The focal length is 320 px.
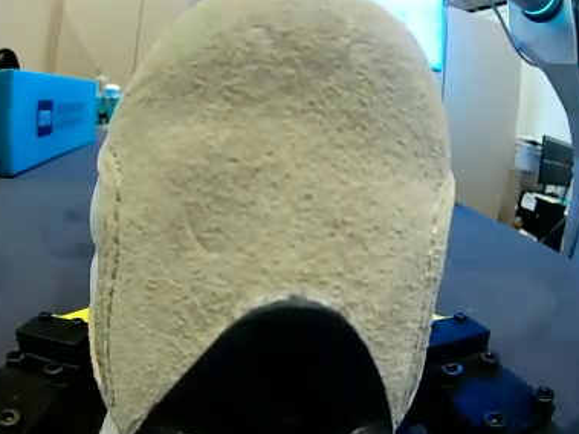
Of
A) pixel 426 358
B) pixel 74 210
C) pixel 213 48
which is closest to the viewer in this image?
pixel 213 48

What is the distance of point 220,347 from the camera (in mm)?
46

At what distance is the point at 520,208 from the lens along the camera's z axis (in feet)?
6.873

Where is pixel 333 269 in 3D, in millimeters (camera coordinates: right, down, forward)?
(7, 8, 50)

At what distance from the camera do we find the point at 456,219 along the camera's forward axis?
1.249 ft

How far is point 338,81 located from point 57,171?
1.487 feet

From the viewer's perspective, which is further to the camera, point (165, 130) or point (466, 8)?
point (466, 8)

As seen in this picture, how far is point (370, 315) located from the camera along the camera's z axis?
5.1cm

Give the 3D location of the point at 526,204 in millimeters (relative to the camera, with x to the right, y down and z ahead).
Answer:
(1857, -32, 2029)

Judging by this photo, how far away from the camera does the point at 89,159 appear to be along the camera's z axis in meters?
0.451

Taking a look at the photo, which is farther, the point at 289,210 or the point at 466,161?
the point at 466,161

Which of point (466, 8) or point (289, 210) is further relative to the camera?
point (466, 8)

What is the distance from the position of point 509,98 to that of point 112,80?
10.743ft

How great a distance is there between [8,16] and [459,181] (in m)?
3.812

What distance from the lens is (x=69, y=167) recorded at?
1.273 feet

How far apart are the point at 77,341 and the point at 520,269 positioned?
1.052ft

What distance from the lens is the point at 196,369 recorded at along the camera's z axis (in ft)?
0.152

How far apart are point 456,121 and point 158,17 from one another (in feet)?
7.976

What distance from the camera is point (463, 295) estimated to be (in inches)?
7.89

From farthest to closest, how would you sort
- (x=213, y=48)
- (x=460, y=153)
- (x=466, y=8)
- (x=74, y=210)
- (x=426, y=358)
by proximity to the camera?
1. (x=466, y=8)
2. (x=460, y=153)
3. (x=74, y=210)
4. (x=426, y=358)
5. (x=213, y=48)

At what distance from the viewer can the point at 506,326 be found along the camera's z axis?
16.3 cm

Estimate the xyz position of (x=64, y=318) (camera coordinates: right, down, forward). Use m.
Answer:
(-0.059, 0.030, 0.069)

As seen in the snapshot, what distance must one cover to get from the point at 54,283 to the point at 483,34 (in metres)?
2.910
